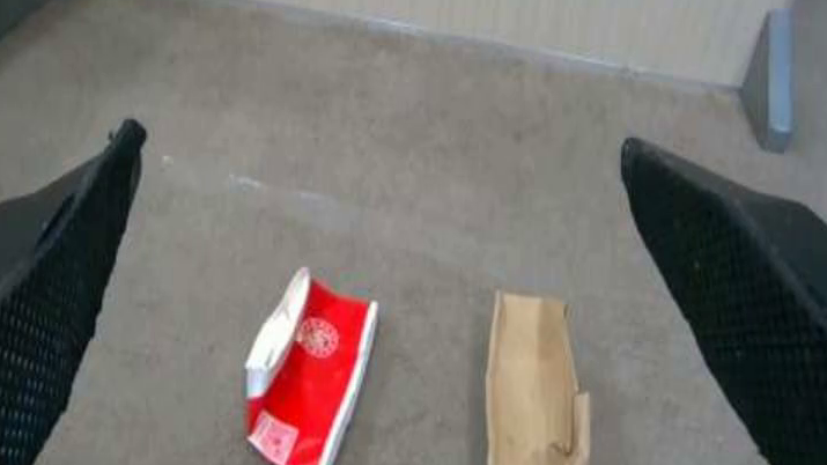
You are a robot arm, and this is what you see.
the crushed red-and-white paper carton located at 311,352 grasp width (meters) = 0.101
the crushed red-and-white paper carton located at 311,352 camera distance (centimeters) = 52.4
